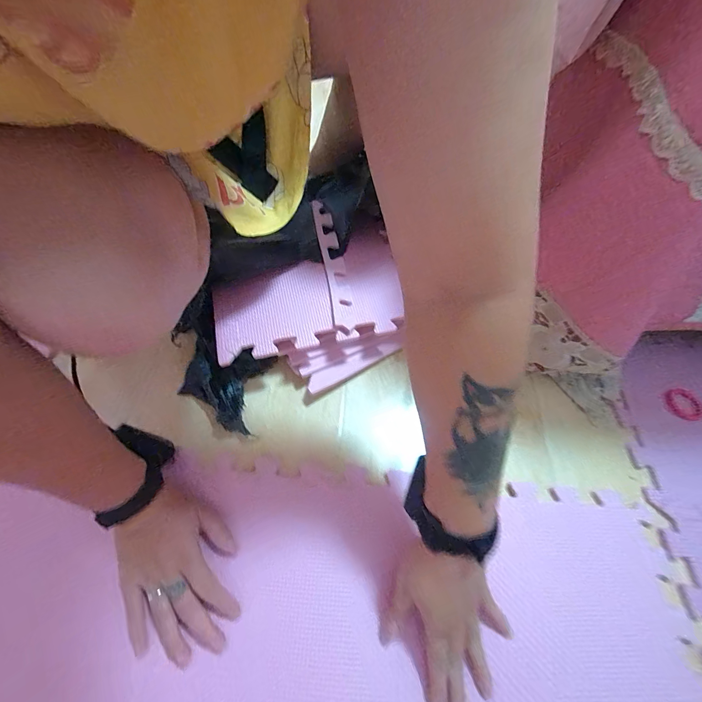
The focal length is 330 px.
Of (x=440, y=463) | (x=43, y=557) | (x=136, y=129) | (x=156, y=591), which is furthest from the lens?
(x=43, y=557)

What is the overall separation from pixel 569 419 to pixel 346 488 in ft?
1.13

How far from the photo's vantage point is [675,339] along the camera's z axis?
537 mm

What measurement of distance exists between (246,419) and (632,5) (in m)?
0.62

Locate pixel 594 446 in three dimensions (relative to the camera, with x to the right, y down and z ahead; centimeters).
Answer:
(34.6, 13.6, 47.2)

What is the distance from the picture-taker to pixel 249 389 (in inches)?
19.02

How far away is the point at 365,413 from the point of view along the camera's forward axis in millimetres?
488

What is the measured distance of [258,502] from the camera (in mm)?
403

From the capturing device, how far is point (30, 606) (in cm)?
40.7

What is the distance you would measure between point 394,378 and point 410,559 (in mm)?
251

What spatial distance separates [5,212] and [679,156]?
50.2 centimetres

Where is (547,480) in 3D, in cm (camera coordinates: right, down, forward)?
(26.2, 17.3, 44.4)

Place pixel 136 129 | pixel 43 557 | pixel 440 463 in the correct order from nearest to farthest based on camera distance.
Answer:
pixel 136 129 < pixel 440 463 < pixel 43 557

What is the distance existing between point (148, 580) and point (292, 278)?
0.40 metres

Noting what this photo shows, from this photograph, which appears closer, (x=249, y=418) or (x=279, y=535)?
(x=279, y=535)

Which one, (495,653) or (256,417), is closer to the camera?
(495,653)

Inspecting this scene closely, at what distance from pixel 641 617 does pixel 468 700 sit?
221mm

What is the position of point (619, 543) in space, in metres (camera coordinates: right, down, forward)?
(0.329, 0.236, 0.407)

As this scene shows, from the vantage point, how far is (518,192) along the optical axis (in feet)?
0.63

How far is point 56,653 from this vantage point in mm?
404

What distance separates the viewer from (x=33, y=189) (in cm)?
21.0

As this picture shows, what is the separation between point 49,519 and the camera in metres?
0.45
